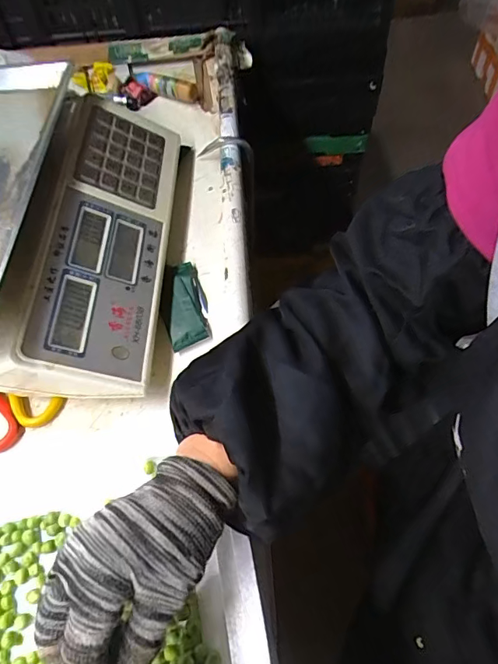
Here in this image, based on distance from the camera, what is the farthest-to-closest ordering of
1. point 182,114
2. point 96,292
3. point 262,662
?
point 182,114, point 96,292, point 262,662

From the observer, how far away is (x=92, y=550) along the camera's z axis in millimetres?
227

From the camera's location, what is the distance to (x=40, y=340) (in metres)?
0.376

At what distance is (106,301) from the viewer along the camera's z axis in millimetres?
421

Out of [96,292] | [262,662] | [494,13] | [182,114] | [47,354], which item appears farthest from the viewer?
[494,13]

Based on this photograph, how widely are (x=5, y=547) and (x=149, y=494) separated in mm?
173

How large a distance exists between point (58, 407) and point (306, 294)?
253 mm

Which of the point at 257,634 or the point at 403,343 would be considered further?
the point at 403,343

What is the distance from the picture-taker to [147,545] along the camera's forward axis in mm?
232

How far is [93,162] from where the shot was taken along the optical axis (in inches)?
18.66

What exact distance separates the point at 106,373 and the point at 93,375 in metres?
0.011

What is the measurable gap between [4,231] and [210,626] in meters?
0.349

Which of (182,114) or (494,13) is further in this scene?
(494,13)

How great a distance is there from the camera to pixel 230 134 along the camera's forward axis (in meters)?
0.545

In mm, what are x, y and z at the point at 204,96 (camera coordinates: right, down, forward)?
(-58, -305, 594)

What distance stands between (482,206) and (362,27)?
1.810 ft

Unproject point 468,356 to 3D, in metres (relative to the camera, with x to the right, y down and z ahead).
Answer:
(0.141, 0.016, 0.295)

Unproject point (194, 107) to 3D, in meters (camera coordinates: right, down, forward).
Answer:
(-0.070, -0.293, 0.598)

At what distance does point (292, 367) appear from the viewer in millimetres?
297

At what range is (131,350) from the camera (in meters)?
0.416

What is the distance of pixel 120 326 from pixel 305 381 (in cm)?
20.3

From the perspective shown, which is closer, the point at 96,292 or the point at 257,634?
the point at 257,634

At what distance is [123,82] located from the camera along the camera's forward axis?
1.997 ft
